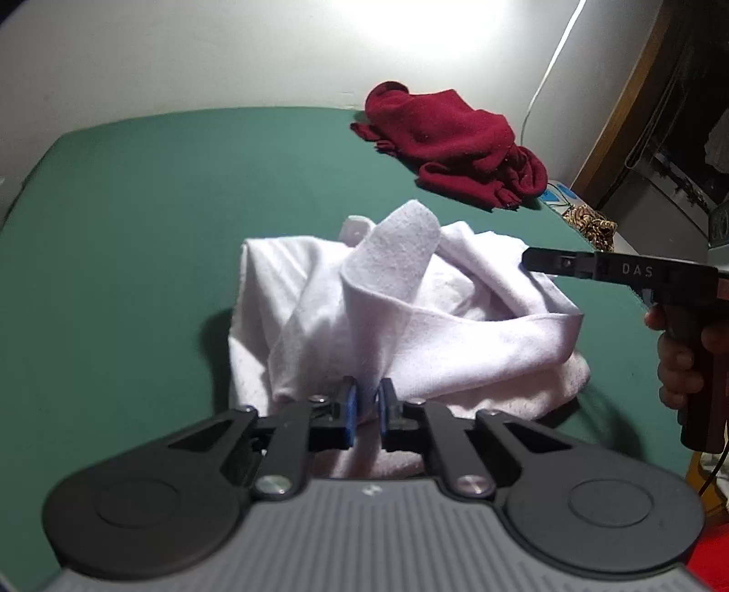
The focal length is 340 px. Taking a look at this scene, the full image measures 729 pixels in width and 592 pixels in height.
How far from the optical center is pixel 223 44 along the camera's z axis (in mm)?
398

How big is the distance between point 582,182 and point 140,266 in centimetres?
160.6

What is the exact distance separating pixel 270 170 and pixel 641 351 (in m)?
0.511

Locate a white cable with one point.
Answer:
(548, 69)

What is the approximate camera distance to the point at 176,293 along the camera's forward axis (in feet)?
0.709

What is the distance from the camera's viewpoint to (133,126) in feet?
1.246

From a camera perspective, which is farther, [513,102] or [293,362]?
[513,102]

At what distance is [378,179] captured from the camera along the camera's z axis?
1.349 ft

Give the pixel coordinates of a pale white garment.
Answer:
[387, 310]

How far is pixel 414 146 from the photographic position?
465 millimetres

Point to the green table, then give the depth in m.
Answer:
(137, 205), 0.265 m

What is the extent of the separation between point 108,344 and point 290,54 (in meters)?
0.558

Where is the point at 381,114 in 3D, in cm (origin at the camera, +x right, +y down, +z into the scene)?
(1.0, -31.3, 50.5)

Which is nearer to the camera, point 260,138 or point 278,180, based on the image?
point 278,180

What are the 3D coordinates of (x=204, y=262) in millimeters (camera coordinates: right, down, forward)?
(-135, -32, 244)

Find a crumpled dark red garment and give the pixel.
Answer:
(456, 141)

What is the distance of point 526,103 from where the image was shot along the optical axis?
806mm

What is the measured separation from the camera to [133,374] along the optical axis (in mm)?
167

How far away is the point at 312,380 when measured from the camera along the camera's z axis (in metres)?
0.141

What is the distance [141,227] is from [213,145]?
0.189m

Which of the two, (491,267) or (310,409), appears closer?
(310,409)
